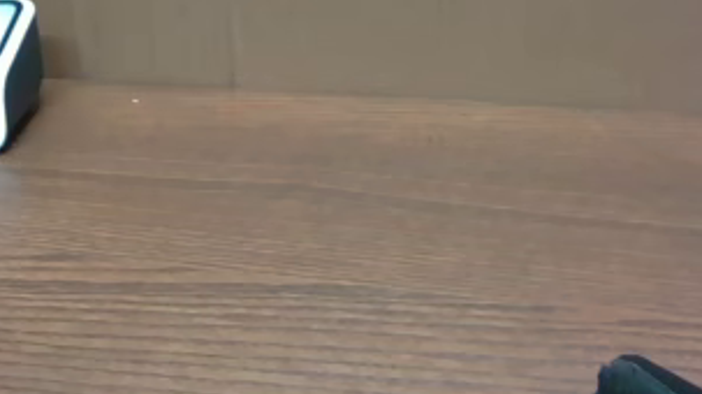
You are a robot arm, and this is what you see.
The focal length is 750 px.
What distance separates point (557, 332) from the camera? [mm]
395 millimetres.
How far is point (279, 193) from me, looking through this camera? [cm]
49.8 centimetres.
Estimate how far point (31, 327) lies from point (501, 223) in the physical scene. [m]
0.278 metres.
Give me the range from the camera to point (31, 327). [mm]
376 millimetres.
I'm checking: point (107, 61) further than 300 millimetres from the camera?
Yes.
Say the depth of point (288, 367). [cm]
36.3 centimetres.
